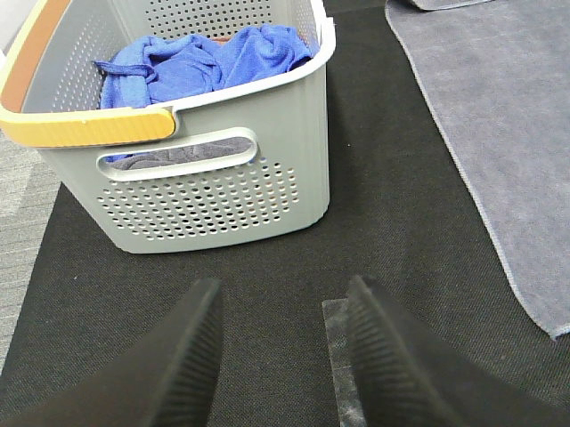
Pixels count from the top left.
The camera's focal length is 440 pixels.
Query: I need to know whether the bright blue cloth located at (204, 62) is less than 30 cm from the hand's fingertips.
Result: No.
